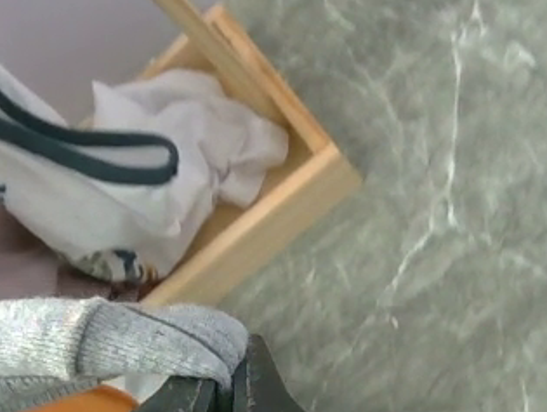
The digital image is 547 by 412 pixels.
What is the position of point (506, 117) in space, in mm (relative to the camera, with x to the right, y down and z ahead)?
(180, -68, 541)

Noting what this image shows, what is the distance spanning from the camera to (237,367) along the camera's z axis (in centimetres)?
11.8

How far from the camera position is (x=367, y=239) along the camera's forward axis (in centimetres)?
55.3

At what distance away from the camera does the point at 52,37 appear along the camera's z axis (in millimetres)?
715

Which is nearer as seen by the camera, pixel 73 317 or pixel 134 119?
pixel 73 317

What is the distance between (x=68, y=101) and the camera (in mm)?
774

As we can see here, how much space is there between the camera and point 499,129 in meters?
0.539

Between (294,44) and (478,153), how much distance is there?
0.753ft

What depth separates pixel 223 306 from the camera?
592mm

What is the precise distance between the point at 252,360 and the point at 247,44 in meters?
0.543

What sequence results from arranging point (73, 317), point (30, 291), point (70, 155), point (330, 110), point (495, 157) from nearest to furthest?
1. point (73, 317)
2. point (70, 155)
3. point (30, 291)
4. point (495, 157)
5. point (330, 110)

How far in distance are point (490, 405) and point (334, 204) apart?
0.206 m

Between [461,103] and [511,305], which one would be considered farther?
[461,103]

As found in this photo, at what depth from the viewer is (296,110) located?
0.576 metres

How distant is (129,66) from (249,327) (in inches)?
14.08

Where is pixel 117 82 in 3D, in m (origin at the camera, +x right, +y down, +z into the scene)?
(-0.177, -0.138, 0.781)

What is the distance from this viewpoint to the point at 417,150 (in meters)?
0.566

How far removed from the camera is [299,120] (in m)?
0.569

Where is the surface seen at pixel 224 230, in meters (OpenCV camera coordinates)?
(-0.044, 0.023, 0.610)

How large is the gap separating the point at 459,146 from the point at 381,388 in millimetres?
200

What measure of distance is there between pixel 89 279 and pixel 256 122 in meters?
0.199

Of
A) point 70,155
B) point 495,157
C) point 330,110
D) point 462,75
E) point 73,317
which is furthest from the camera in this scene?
point 330,110

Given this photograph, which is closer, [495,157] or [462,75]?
[495,157]
